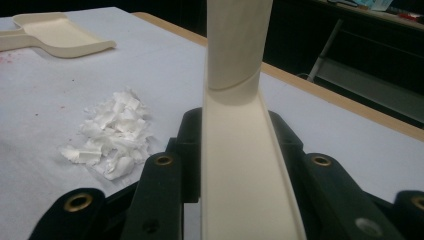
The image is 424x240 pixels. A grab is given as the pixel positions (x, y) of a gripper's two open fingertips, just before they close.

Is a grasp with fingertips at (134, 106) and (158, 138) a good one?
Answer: No

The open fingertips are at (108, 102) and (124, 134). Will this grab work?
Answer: Yes

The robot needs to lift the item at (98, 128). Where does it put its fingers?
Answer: [[108, 96], [128, 140]]

